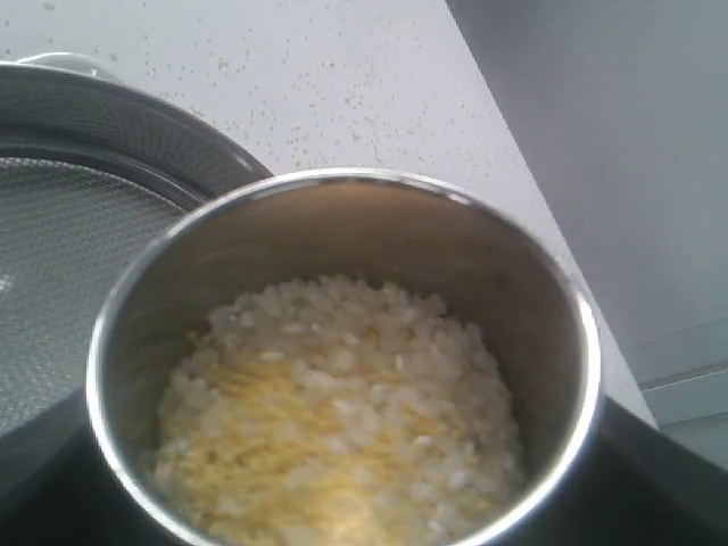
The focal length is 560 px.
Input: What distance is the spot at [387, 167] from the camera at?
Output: around 15.7in
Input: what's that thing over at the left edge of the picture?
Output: it's a metal mesh sieve.
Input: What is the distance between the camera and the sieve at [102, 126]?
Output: around 9.4in
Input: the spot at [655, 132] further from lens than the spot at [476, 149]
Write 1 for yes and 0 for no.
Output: 1
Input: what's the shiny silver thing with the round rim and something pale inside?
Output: it's a metal cup or small pot.
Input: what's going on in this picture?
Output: a shiny metal cup holding pale, rice-like grains with some yellow bits is in front of the camera, with a mesh sieve beside it on a white speckled surface.
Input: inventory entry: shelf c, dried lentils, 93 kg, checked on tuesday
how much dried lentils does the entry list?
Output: 93 kg
